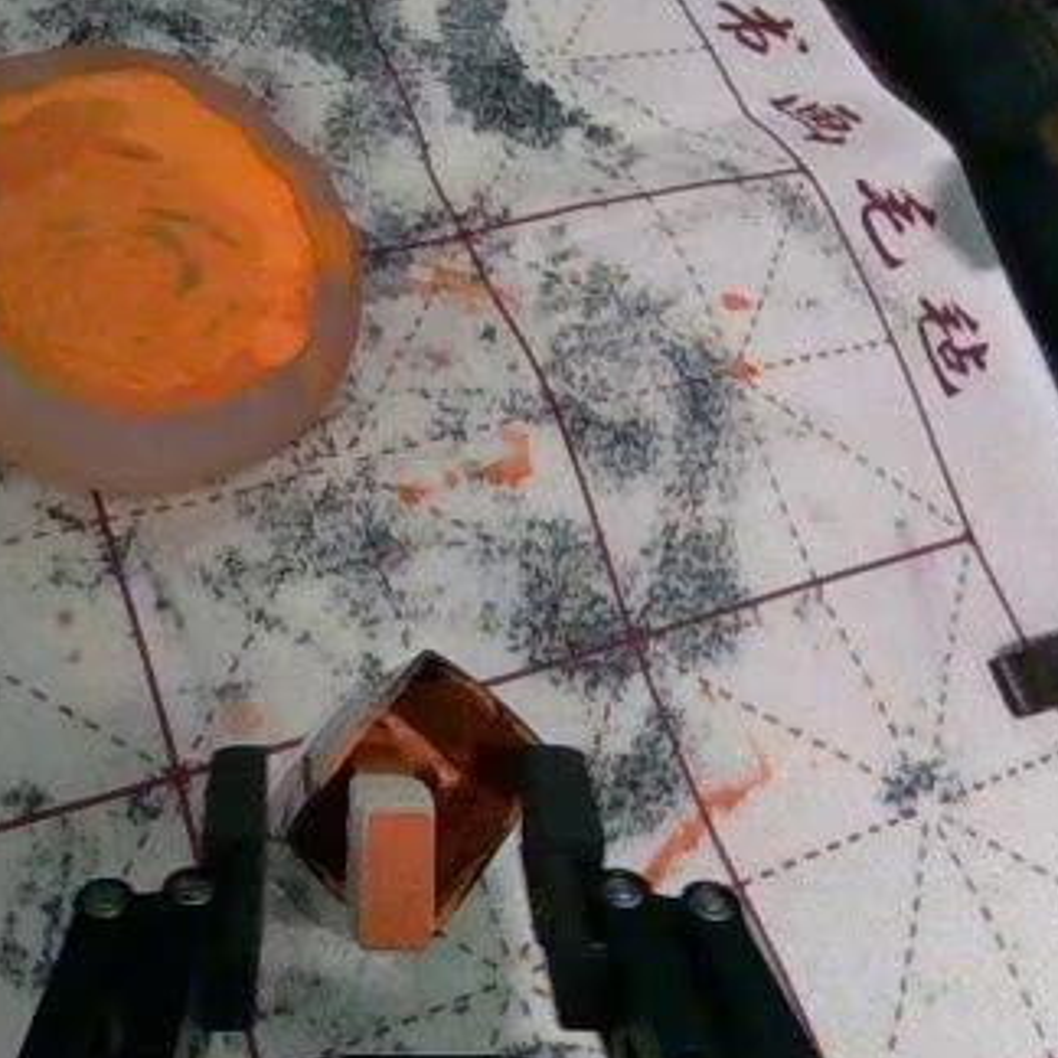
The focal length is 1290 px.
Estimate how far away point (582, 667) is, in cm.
25.7
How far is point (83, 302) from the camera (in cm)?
24.9
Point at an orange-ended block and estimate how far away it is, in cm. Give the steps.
Pixel: (386, 804)
Edge pixels: (391, 775), (391, 948)
Size in the image = 948 - 775 = 173 px
Real size ≈ 1.9 cm
Depth = focal length · real size / size in the image = 1290 · 1.9 / 173 = 14.2 cm
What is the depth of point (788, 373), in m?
0.301
